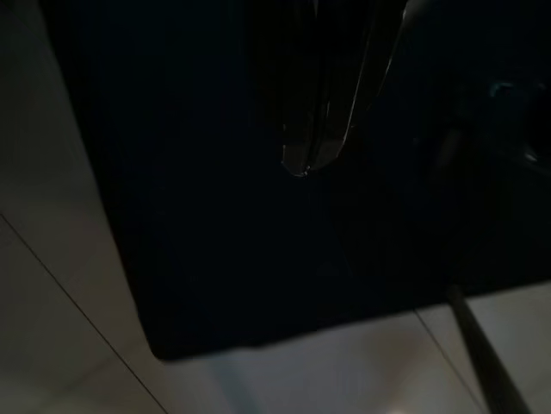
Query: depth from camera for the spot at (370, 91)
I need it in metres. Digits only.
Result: 0.074
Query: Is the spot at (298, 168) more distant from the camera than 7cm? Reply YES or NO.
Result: YES
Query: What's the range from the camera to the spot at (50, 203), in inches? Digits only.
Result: 32.4
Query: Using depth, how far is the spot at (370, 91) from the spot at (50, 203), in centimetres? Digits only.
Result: 94.0
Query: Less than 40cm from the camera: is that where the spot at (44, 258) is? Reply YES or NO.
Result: NO
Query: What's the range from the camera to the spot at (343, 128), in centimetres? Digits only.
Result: 8.1
